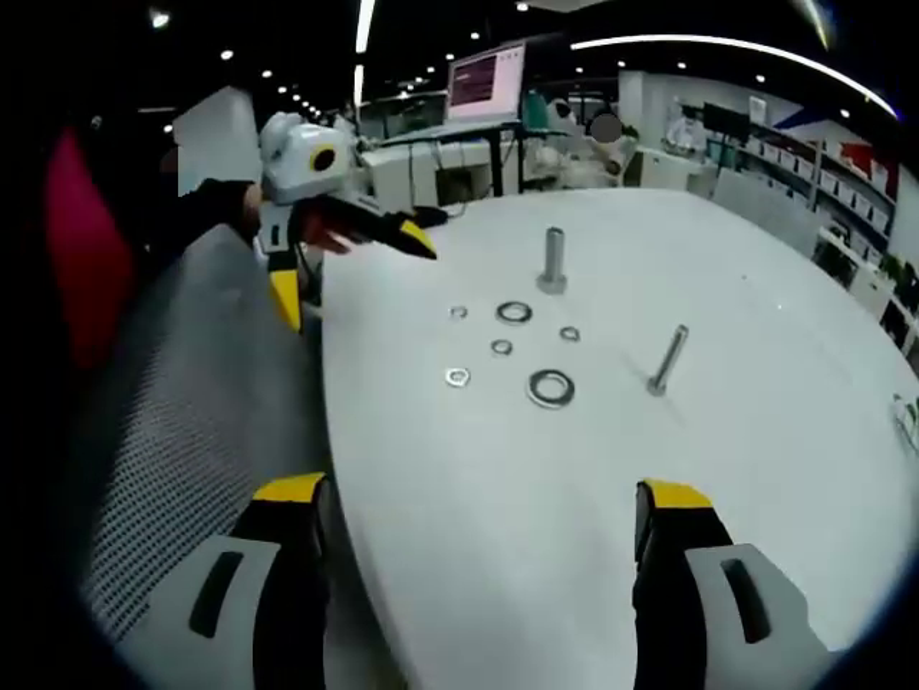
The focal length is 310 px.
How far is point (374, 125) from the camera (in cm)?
327.5
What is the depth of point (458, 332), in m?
0.277
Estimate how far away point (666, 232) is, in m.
0.461
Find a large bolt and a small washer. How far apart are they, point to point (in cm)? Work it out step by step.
Large bolt: pixel (553, 281), depth ≈ 30.8 cm
Small washer: pixel (511, 312), depth ≈ 29.4 cm
Gap in the image plane ≈ 6.0 cm
Depth gap = 30.8 − 29.4 = 1.4 cm
Distance = √(gap in the image plane² + depth gap²) = √(6.0² + 1.4²) = 6.2 cm
